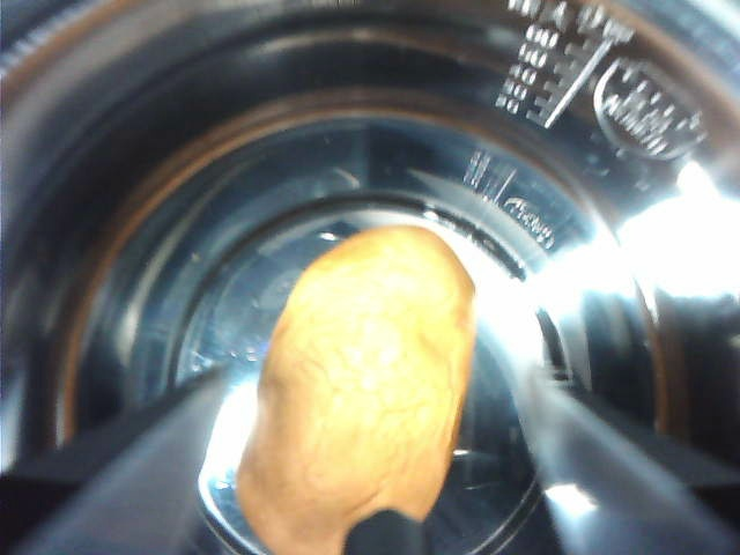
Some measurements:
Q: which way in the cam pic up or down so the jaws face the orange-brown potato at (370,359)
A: Up.
